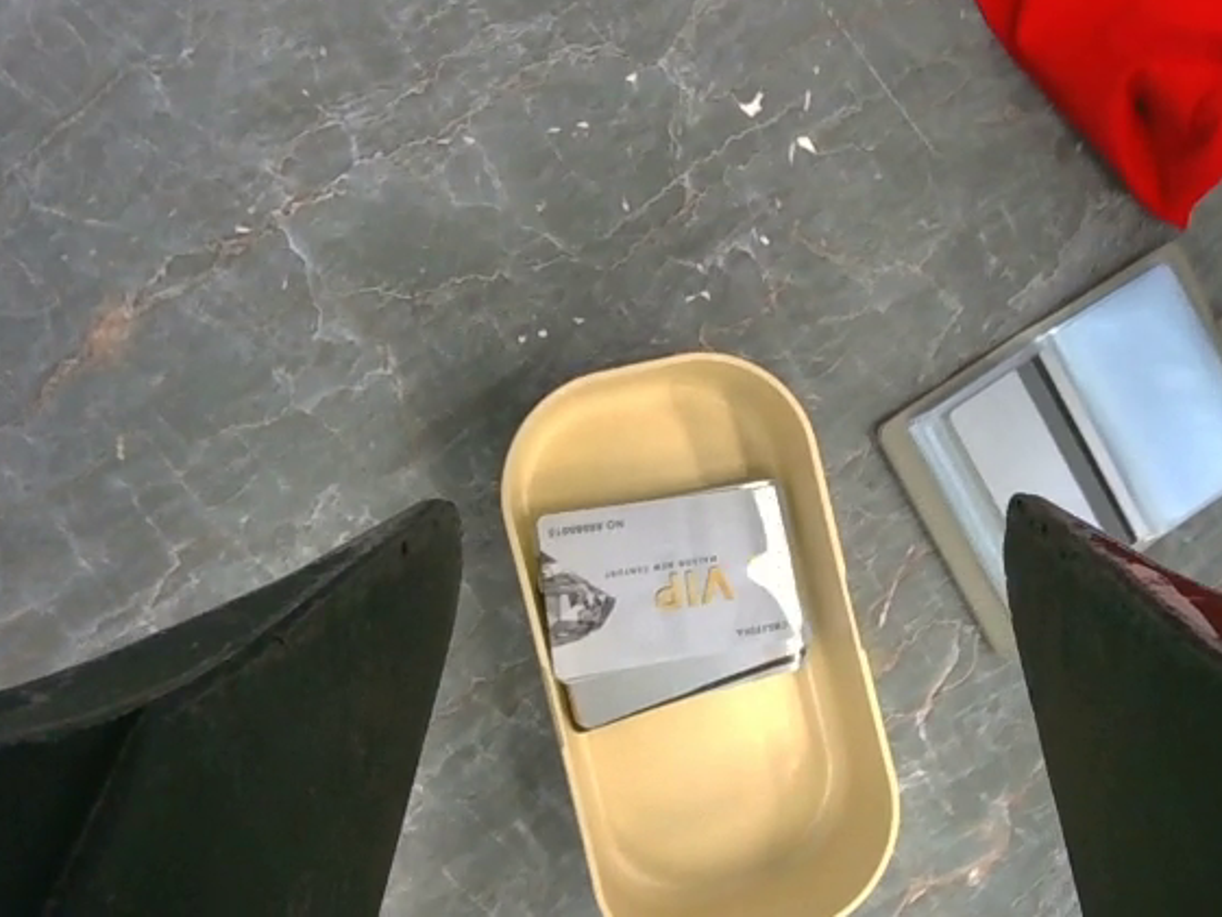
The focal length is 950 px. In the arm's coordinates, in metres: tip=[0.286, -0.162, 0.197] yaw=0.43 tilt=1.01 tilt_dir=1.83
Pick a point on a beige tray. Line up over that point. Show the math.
Beige tray: at (532, 471)
Going straight down, the gripper lands at: (600, 507)
Offset right in the image: about -0.022 m
Offset up in the image: about 0.012 m
Image right, in the arm's axes = (cos(yaw), sin(yaw)) = (cos(0.43), sin(0.43)) = (0.909, 0.417)
Image up, in the arm's axes = (-sin(yaw), cos(yaw)) = (-0.417, 0.909)
Move = offset right * image right + offset up * image up = -0.022 * (0.909, 0.417) + 0.012 * (-0.417, 0.909) = (-0.025, 0.002) m
New position = tip + move = (0.286, -0.162) + (-0.025, 0.002) = (0.261, -0.160) m
Distance to move = sqrt((-0.025)^2 + 0.002^2) = 0.025 m
Lined up before moving (within 0.02 m)? 0.025 >= 0.02, so no
